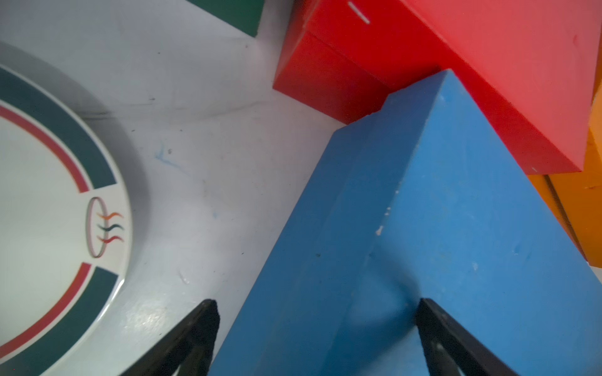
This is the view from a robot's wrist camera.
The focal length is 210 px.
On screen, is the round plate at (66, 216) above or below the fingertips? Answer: Above
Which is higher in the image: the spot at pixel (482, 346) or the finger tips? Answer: The finger tips
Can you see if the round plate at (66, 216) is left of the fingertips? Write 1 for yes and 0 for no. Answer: 1
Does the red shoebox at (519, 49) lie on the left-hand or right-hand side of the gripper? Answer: Right
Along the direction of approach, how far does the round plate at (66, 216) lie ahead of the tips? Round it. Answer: 4 centimetres
